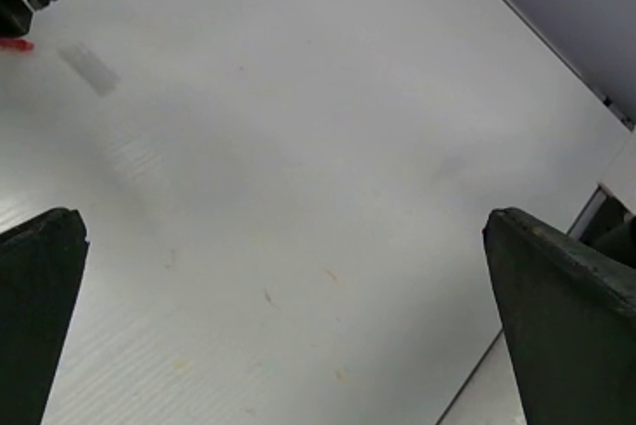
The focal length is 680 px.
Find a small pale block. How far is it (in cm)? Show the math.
Position in the image: (99, 71)
Edge pixels: (68, 44), (113, 90)
Apparent size = √((113 − 68)² + (90 − 44)²) = 64 px
Physical size ≈ 4.6 cm
Distance = focal length × physical size / apparent size = 680 × 4.6 / 64 = 48.9 cm
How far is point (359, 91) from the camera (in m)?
0.59
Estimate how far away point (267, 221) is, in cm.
47.5
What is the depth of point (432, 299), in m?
0.51
